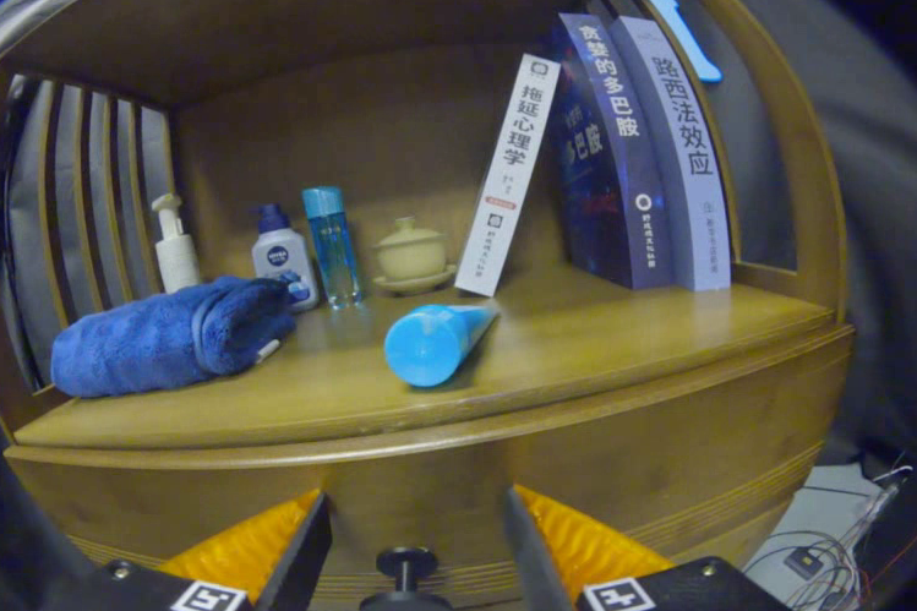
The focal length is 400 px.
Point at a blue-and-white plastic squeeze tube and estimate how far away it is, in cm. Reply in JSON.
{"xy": [429, 342], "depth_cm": 15.0}
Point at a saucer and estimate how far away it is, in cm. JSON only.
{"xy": [407, 287], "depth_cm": 36.8}
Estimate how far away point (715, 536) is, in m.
0.151
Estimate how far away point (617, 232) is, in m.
0.264
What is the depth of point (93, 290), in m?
0.268
